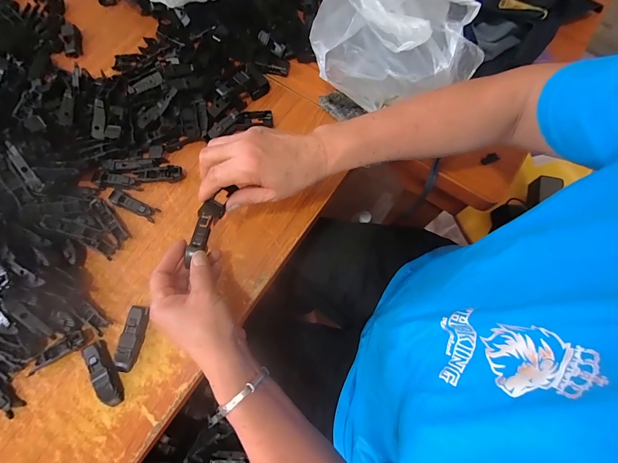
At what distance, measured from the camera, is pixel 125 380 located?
0.364 m

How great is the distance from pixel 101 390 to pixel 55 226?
0.206m

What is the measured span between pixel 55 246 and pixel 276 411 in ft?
1.116

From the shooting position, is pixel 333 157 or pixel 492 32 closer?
pixel 333 157

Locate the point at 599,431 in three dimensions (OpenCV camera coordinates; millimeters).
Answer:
(159, 110, 173)

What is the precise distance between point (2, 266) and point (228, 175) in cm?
30.7

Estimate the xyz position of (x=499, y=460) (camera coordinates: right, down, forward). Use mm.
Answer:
(127, 153, 210)

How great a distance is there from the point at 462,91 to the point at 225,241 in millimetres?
328

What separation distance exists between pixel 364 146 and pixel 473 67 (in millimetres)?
148

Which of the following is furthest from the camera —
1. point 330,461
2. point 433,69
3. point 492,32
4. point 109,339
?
point 492,32

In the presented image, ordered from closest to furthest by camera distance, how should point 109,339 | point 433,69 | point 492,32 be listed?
point 433,69 < point 109,339 < point 492,32

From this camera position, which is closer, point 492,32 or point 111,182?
point 111,182

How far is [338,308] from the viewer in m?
0.563

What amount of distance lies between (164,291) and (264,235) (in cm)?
14.4

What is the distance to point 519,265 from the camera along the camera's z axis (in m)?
0.252

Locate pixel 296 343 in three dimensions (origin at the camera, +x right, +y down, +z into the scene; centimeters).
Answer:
(-1.9, 17.8, 50.0)

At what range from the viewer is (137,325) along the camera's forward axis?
0.374 m

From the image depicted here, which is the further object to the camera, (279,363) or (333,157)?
(279,363)

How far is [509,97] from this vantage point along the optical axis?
0.315 metres

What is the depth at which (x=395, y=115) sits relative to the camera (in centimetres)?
33.3

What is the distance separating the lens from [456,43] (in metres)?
0.329

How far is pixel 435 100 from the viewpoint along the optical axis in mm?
334

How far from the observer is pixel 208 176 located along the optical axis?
329mm
